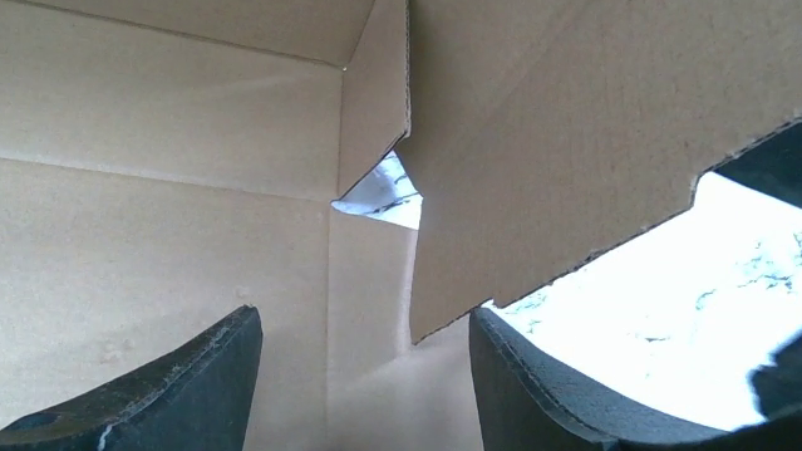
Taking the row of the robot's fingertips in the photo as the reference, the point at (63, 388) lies below it.
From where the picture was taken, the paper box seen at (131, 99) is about 18.2 centimetres away.
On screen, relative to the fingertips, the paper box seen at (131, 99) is higher.
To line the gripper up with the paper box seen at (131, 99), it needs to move 7.9 centimetres to the left.
